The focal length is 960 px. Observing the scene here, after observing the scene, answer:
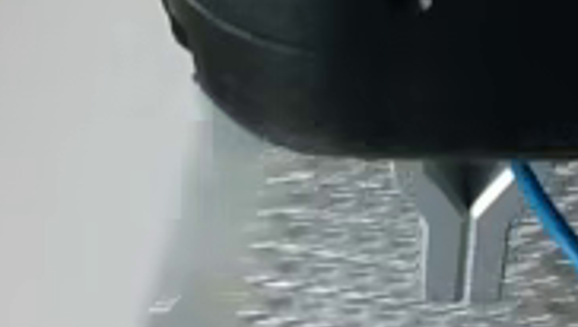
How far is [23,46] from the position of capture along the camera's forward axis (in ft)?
2.101

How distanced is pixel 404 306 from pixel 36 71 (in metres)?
0.295

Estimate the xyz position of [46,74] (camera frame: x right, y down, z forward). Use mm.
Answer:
(-149, -54, 624)

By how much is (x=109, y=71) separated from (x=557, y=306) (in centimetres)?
31.2

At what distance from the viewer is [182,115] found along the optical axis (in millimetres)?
573

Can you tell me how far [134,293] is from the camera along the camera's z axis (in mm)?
528

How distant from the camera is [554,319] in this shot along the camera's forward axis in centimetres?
44.5

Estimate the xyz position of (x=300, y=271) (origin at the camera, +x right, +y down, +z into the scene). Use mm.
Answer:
(6, 55, 494)

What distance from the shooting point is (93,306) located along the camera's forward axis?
53.5 cm

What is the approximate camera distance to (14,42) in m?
0.645

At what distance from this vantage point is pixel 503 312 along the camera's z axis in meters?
0.453

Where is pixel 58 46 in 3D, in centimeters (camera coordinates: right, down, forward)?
(-14.3, -7.3, 63.3)

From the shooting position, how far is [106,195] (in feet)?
1.856

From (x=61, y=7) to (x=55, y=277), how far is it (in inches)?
7.46

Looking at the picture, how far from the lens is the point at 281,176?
0.525m
